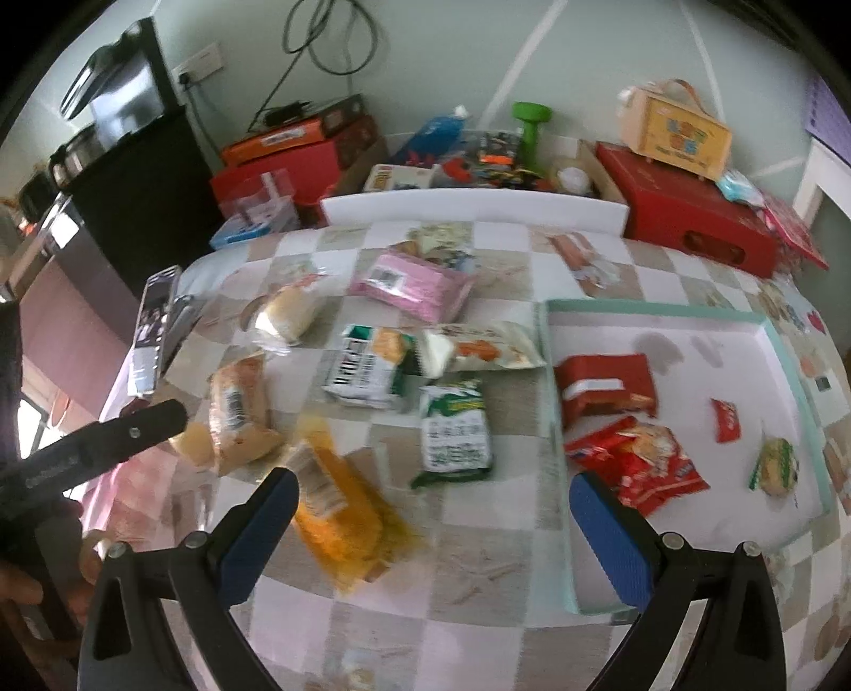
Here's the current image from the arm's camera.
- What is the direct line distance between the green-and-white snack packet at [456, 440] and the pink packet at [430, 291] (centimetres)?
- The straight-line distance between the green-and-white snack packet at [456, 440] and the pink packet at [430, 291] is 13.0cm.
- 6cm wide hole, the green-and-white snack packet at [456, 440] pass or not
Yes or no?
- Yes.
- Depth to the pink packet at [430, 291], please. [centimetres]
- Relative to the camera, the pink packet at [430, 291] sits at a depth of 26.8cm.
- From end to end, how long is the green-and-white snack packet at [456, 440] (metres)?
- Measured end to end, the green-and-white snack packet at [456, 440] is approximately 0.064m.
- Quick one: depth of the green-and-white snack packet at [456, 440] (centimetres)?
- The green-and-white snack packet at [456, 440] sits 20.4cm from the camera.
